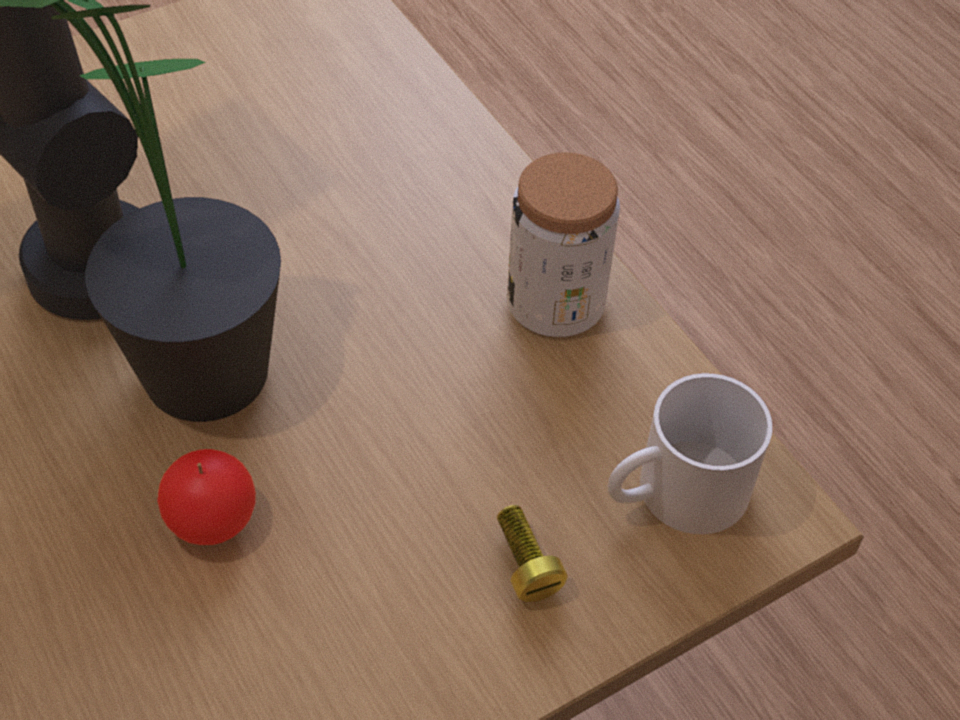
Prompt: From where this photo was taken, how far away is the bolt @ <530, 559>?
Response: 968 mm

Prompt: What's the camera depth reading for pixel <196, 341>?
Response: 958 mm

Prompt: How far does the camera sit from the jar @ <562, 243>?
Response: 1032 mm

